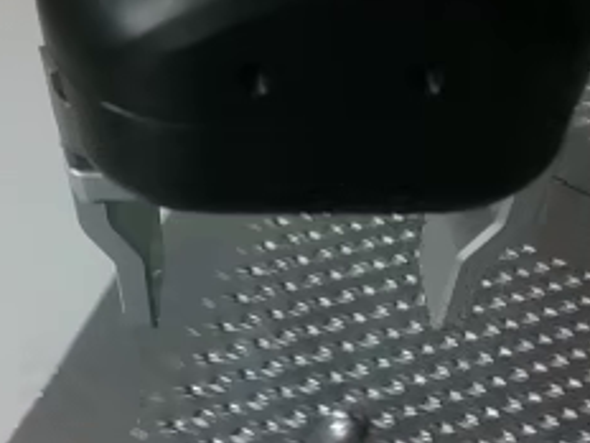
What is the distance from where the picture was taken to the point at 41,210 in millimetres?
403

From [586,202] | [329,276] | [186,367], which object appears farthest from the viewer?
[586,202]

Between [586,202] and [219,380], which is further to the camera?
[586,202]

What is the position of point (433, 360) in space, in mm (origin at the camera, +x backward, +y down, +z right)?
(-409, 73, 73)

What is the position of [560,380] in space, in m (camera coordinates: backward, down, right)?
(-0.422, 0.085, 0.142)

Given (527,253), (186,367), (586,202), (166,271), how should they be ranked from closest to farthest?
(186,367)
(166,271)
(527,253)
(586,202)

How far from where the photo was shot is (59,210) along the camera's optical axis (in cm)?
40.6

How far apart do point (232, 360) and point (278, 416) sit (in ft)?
0.117

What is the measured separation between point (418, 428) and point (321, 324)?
2.79 inches

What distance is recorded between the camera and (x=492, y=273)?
0.456 metres

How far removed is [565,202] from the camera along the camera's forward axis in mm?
510

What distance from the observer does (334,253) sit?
43.5cm

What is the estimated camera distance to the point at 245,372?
376 millimetres

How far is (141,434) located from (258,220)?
14.3 centimetres

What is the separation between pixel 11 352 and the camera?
0.349 m

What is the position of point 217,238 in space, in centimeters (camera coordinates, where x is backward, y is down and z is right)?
(-42.1, 0.9, -4.2)

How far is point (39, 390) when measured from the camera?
34.1 centimetres

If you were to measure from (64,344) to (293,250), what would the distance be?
0.136m

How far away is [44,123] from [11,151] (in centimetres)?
2.9

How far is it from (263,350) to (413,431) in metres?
0.084

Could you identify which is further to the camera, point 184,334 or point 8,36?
point 8,36

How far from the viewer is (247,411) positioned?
1.186ft

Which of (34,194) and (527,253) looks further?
(527,253)
